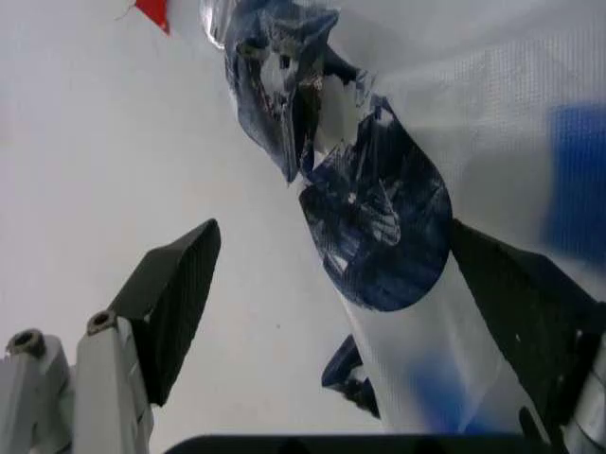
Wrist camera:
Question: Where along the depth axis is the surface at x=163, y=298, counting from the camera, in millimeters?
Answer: 84 millimeters

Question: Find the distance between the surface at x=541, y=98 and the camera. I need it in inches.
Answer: 4.5 inches

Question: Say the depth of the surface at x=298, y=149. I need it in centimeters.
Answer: 13.9 centimeters

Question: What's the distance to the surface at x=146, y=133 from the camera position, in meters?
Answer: 0.222 meters

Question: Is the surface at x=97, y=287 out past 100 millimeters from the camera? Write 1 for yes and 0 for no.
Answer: 1

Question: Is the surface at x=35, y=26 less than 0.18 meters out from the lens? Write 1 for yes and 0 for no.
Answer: 0

